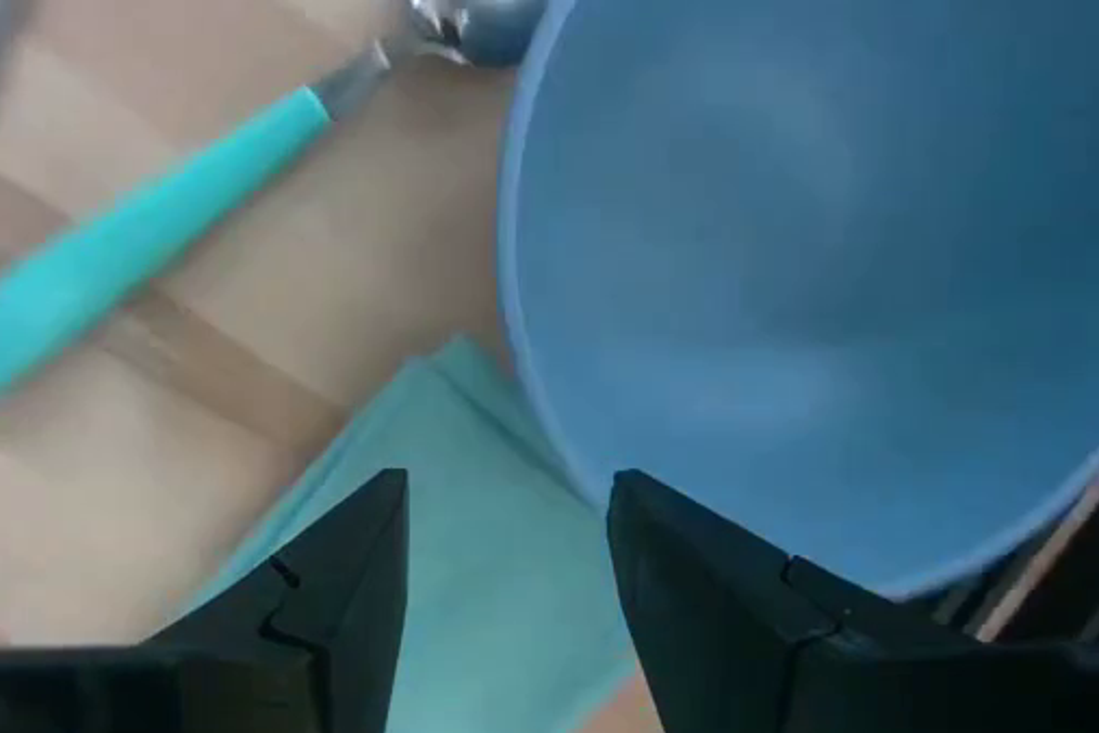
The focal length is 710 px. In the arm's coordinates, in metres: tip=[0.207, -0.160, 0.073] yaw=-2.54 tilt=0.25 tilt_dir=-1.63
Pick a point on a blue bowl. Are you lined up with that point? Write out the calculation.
Blue bowl: pixel (809, 283)
Where the gripper would land: (451, 405)
Gap right in the picture ≈ 0.109 m
Gap up in the picture ≈ 0.034 m
Picture right, in the arm's axes = (cos(yaw), sin(yaw)) = (cos(-2.54), sin(-2.54)) = (-0.824, -0.566)
Picture up, in the arm's axes = (-sin(yaw), cos(yaw)) = (0.566, -0.824)
Move = gap right × picture right + gap up × picture up = 0.109 × (-0.824, -0.566) + 0.034 × (0.566, -0.824) = (-0.071, -0.090) m
Target = tip + move = (0.207, -0.160) + (-0.071, -0.090) = (0.136, -0.250) m
Distance to move = √((-0.071)² + (-0.090)²) = 0.115 m
Lined up (within 0.02 m)? 0.115 ≥ 0.02, so no
